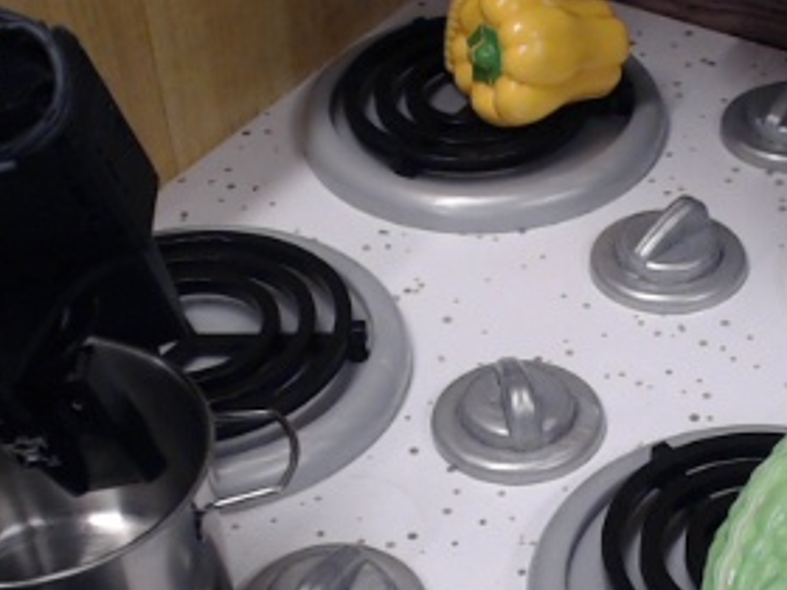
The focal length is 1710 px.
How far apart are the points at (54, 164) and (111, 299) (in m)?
0.090
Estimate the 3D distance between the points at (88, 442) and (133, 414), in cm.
1.5
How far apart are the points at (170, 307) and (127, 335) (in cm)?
1.7
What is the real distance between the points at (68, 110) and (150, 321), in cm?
10.8
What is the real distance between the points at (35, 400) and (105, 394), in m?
0.017
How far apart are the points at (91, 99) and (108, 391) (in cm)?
7.0
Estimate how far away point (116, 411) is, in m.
0.418
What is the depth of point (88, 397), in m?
0.406
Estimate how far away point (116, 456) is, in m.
0.437
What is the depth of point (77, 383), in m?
0.402
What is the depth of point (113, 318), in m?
0.473
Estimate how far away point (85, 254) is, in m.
0.401
